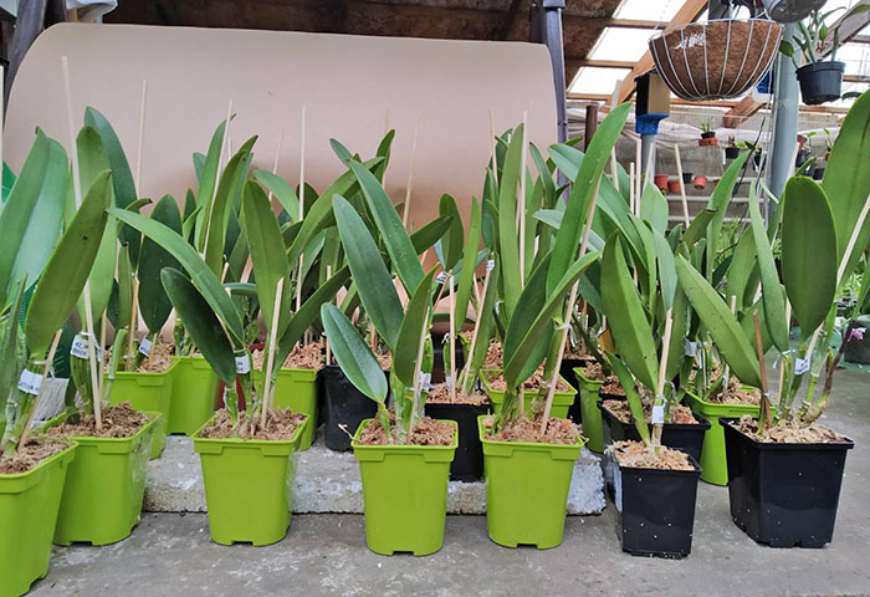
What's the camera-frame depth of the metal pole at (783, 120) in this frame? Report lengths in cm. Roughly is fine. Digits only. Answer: 207
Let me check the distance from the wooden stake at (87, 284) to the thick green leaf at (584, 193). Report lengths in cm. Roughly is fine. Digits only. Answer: 60
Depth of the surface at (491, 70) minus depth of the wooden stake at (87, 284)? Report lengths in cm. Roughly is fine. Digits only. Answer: 80
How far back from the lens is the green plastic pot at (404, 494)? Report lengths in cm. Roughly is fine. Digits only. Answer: 91
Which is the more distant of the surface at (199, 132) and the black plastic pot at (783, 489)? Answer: surface at (199, 132)
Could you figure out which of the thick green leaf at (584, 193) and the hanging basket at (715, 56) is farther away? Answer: hanging basket
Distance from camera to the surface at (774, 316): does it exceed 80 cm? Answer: yes
